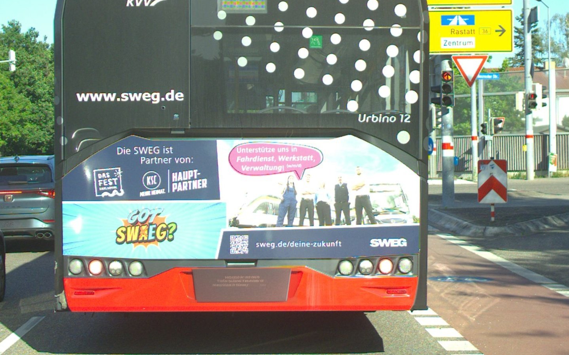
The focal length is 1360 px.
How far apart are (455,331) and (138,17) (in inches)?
159

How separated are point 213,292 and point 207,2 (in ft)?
6.36

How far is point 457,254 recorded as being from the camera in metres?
19.1

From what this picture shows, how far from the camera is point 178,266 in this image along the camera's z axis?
29.8 feet

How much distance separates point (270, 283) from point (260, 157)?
0.84 metres

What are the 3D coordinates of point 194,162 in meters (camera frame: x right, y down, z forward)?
(-0.60, -0.10, 9.07)

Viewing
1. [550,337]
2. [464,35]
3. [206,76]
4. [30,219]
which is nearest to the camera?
[206,76]

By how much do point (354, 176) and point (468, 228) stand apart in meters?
15.1

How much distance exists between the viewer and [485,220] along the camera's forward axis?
24.3m

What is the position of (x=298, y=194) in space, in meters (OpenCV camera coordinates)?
(0.09, 0.12, 9.06)

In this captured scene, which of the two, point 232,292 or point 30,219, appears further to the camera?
point 30,219

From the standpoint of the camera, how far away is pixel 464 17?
30657 millimetres

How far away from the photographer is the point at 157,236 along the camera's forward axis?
9.05m

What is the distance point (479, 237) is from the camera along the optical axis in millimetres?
22432

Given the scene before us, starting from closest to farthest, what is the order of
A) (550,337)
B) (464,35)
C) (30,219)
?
(550,337)
(30,219)
(464,35)

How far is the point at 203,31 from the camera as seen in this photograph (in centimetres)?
901

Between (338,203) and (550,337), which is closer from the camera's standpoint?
(338,203)

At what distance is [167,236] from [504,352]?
285 cm

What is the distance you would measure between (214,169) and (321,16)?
123 cm

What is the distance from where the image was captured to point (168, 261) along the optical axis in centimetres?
906

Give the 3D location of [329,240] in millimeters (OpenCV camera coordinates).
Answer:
(301, 416, 9086)

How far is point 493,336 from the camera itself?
36.0ft
